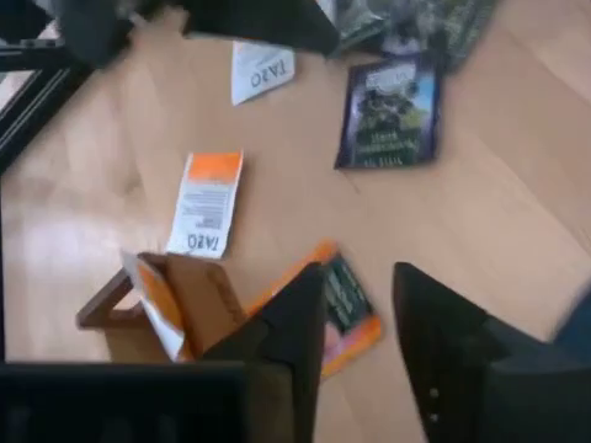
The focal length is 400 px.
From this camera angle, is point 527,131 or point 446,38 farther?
point 446,38

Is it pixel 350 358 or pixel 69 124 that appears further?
pixel 69 124

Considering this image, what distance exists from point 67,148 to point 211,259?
0.940 feet

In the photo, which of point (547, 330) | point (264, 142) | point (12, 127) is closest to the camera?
point (547, 330)

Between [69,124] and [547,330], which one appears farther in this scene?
[69,124]

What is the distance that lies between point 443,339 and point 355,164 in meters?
0.186

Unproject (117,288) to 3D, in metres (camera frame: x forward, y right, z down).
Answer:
(0.247, -0.107, 0.041)

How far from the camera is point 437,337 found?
3.00 inches

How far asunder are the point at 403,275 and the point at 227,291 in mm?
192

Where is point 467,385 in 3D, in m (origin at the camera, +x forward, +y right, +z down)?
(0.064, 0.029, 0.027)

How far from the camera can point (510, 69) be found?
0.698 feet

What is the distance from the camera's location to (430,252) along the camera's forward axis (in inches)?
8.33

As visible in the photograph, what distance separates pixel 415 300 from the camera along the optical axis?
87 mm

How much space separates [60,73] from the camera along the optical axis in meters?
0.483

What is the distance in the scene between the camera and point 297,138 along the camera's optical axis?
28.4 centimetres

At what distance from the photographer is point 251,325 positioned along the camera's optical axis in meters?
0.070

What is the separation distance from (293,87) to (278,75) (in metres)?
0.019

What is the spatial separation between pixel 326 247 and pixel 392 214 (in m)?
0.045

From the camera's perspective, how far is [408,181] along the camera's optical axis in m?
0.229

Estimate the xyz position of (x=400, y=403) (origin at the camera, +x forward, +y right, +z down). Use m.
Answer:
(0.200, 0.054, 0.093)

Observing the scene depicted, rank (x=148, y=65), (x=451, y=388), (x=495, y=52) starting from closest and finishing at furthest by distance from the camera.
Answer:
1. (x=451, y=388)
2. (x=495, y=52)
3. (x=148, y=65)

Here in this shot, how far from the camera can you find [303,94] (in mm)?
291

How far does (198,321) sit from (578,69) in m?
0.242
